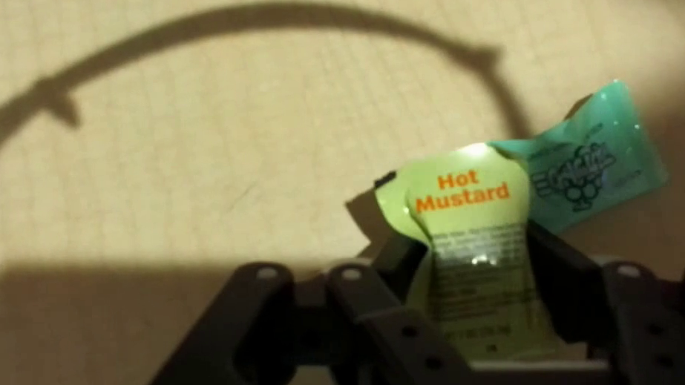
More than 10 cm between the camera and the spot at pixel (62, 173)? yes
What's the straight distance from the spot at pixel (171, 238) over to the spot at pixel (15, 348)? approximately 5.3 cm
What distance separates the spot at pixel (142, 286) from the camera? approximately 17.0 cm
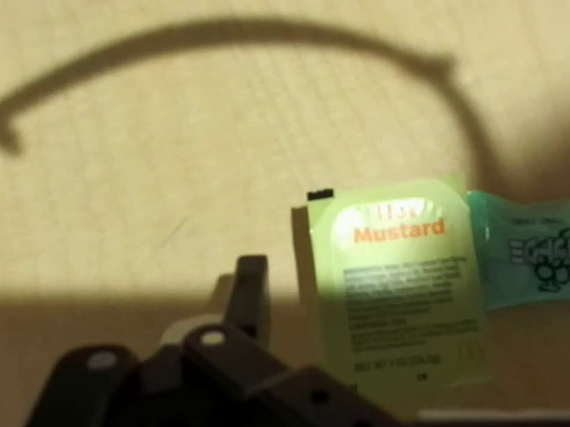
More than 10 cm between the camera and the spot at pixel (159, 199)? yes
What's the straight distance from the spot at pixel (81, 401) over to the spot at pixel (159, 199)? approximately 11.2 cm
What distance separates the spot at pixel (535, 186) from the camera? approximately 19.8 cm
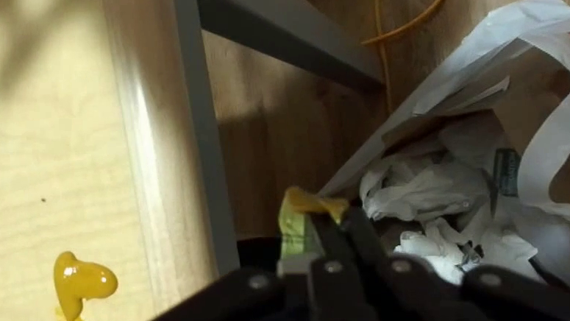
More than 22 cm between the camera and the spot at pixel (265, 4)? yes
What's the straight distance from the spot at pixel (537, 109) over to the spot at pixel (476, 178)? approximately 11.0 cm
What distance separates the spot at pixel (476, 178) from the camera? approximately 54.9 cm
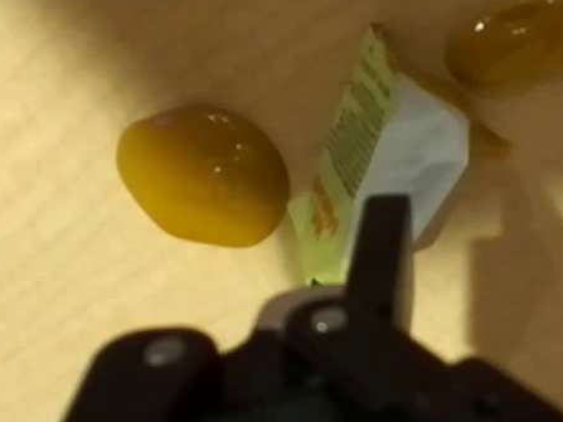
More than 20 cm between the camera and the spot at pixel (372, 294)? no
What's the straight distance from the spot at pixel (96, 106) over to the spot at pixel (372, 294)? approximately 16.2 cm
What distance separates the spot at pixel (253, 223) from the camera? approximately 25.5 cm
